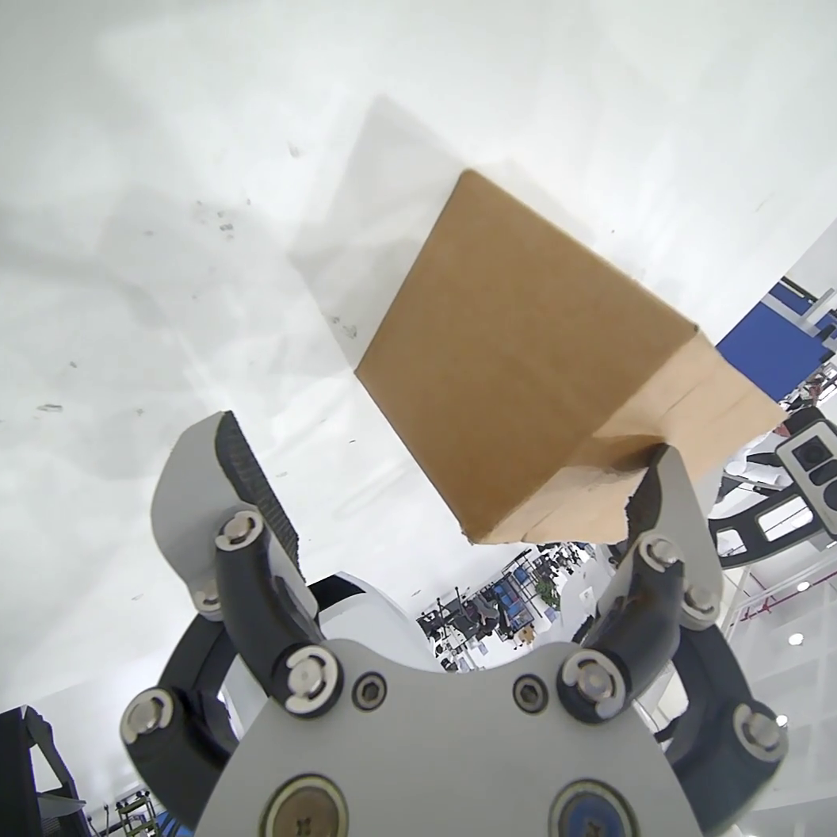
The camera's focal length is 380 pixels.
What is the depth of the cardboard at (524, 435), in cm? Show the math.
Real size: about 7.8 cm
Edges: (462, 526), (633, 281)
Size in the image = sqrt((633 - 462)^2 + (526 - 281)^2) = 299 px
Depth = focal length * real size / size in the image = 380 * 7.8 / 299 = 9.9 cm
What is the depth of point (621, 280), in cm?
8.6
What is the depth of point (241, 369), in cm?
11.6
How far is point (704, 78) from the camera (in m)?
0.135
